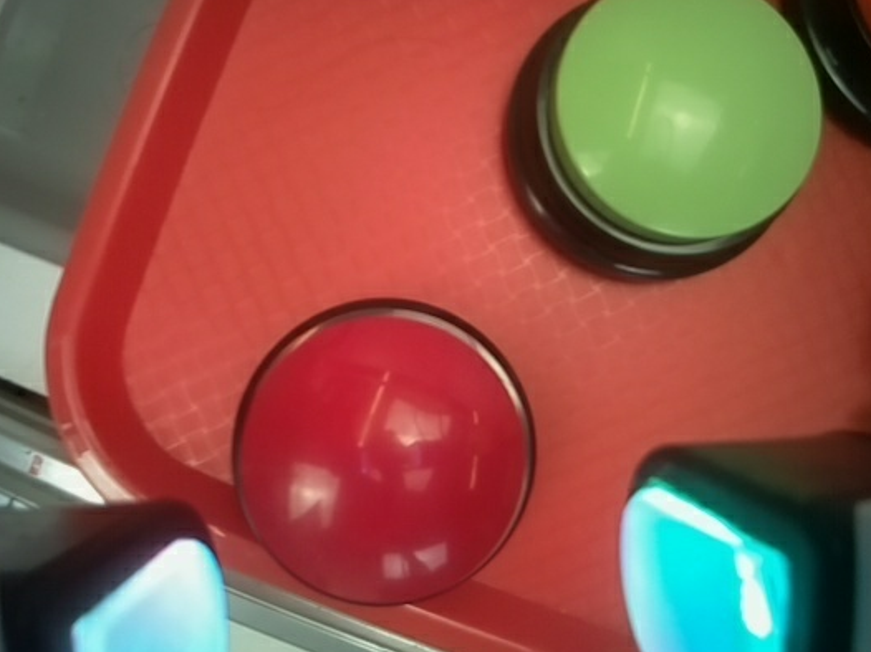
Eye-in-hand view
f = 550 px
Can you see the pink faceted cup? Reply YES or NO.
NO
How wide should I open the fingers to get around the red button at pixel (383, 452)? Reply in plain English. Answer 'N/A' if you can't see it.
About 7.4cm across.
